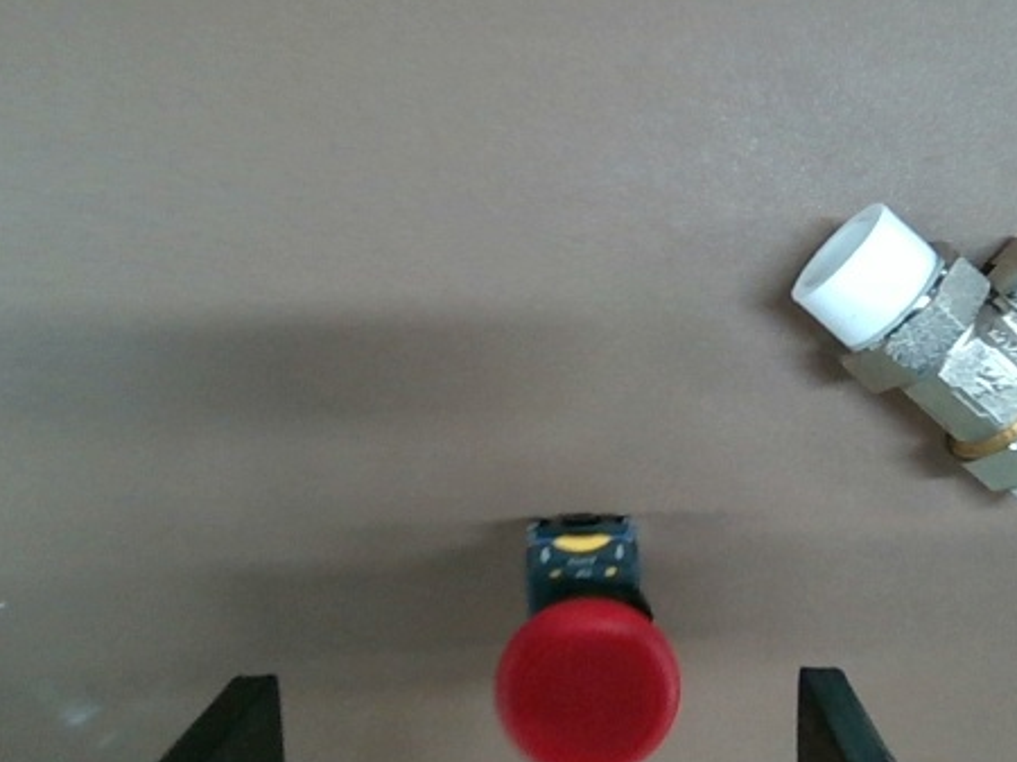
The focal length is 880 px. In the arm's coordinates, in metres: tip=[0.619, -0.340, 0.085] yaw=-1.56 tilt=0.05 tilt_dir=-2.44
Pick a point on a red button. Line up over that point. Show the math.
Red button: at (586, 686)
Spot straight below the gripper: (546, 655)
Offset right in the picture ≈ 0.008 m
Offset up in the picture ≈ -0.007 m
Picture right, in the arm's axes = (cos(yaw), sin(yaw)) = (cos(-1.56), sin(-1.56)) = (0.011, -1.000)
Picture up, in the arm's axes = (-sin(yaw), cos(yaw)) = (1.000, 0.011)
Move = offset right × picture right + offset up × picture up = 0.008 × (0.011, -1.000) + (-0.007) × (1.000, 0.011) = (-0.007, -0.008) m
Target = tip + move = (0.619, -0.340) + (-0.007, -0.008) = (0.612, -0.348) m
Length of the move = √((-0.007)² + (-0.008)²) = 0.011 m
Lined up before the move (within 0.02 m)? 0.011 < 0.02, so yes
